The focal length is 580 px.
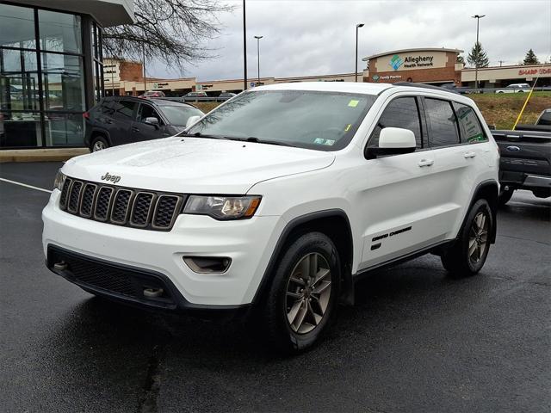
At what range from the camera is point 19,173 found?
1260cm

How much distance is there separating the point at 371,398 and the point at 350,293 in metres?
0.99

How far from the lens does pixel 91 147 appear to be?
14.6 meters

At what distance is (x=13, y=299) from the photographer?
4.62m

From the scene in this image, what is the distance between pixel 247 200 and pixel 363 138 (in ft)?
4.28

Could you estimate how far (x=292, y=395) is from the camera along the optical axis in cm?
325

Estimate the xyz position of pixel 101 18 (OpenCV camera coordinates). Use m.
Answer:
(-5.50, -5.94, 18.25)

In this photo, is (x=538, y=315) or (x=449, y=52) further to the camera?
(x=449, y=52)

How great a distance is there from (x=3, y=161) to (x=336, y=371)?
43.8 feet

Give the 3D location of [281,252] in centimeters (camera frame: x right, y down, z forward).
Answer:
(4, 28, 355)

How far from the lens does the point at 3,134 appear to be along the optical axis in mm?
15469

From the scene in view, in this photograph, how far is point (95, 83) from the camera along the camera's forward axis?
18266mm

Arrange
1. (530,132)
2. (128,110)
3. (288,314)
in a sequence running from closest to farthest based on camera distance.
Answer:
(288,314) < (530,132) < (128,110)

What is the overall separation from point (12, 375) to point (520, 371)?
3110 mm

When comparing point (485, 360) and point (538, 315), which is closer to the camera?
point (485, 360)

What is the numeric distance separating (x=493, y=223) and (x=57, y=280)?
169 inches

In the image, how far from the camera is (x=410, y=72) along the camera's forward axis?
70.7 metres

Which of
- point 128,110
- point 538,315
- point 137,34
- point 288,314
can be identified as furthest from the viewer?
point 137,34

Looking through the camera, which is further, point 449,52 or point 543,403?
point 449,52

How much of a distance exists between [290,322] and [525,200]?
9.11 metres

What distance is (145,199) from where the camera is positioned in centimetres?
339

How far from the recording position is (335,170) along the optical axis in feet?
12.7

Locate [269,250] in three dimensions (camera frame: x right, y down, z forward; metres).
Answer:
(-0.03, 0.26, 3.38)
